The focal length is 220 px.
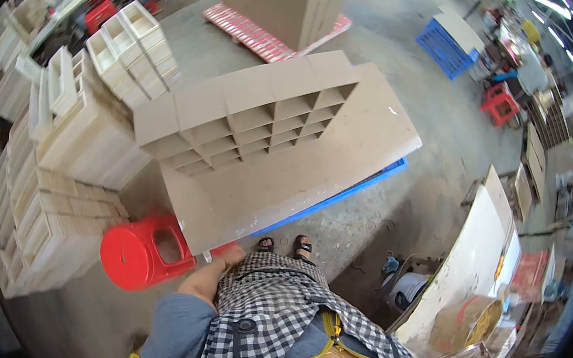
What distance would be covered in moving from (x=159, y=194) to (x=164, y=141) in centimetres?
116.1

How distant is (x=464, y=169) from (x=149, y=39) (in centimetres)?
237.4

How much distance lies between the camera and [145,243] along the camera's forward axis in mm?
762

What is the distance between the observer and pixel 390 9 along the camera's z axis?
1.48 m

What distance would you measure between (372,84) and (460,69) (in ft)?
5.41

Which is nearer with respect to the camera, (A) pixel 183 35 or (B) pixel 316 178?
(B) pixel 316 178

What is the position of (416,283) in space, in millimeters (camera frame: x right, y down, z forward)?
(728, 594, 952)

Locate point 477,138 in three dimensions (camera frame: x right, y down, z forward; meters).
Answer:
(1.921, -0.352, 1.505)

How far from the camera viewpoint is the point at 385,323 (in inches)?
39.84

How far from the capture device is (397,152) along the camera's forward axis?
946 millimetres

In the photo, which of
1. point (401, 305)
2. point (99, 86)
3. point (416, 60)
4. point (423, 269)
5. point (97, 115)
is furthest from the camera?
point (416, 60)

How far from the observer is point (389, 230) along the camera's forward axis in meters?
1.36

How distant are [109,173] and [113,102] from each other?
1.412ft

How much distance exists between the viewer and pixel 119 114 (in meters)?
0.85

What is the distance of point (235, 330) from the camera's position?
19.7 centimetres

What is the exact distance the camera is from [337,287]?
4.239ft

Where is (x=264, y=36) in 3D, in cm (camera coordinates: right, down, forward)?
(-14.8, -101.4, 130.3)

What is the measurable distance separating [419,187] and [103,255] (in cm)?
200.8

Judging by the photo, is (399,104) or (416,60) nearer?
(399,104)

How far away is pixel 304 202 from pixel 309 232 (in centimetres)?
47.2

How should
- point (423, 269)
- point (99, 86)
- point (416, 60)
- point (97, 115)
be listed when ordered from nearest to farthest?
1. point (97, 115)
2. point (99, 86)
3. point (423, 269)
4. point (416, 60)

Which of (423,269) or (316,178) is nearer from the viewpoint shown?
(316,178)

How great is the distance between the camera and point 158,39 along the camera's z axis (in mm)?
658
